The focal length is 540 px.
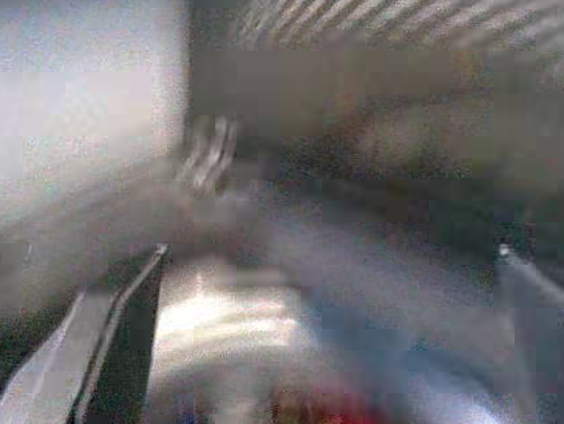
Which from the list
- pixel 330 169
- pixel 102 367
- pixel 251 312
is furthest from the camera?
pixel 251 312

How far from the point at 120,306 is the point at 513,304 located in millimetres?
75

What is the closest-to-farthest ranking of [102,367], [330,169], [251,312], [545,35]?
1. [102,367]
2. [545,35]
3. [330,169]
4. [251,312]

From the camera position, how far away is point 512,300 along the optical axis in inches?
4.29

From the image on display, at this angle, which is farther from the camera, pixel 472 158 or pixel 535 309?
pixel 472 158

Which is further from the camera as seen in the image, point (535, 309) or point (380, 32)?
point (380, 32)

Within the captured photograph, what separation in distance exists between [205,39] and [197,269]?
201 mm

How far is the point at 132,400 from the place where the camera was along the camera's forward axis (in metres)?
0.09

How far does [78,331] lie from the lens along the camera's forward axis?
0.266ft

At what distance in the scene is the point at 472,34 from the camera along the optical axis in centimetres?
30.0

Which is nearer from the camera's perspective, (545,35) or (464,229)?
(545,35)

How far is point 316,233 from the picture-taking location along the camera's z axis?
0.41 metres

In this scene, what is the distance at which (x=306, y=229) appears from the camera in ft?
1.36

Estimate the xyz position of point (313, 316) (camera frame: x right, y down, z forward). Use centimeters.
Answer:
(2.7, 9.0, 47.4)

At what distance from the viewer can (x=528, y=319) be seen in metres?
0.10

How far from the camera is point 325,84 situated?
39.3 cm

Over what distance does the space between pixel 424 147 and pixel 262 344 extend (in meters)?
0.24

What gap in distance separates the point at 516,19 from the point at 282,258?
0.25 metres

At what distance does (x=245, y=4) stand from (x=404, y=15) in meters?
0.14

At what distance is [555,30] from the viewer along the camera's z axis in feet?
0.88

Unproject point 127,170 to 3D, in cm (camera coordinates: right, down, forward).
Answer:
(-13.5, -3.6, 47.1)

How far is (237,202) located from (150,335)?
0.35 meters

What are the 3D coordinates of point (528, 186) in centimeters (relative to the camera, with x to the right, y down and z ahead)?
(14.2, -1.5, 31.1)
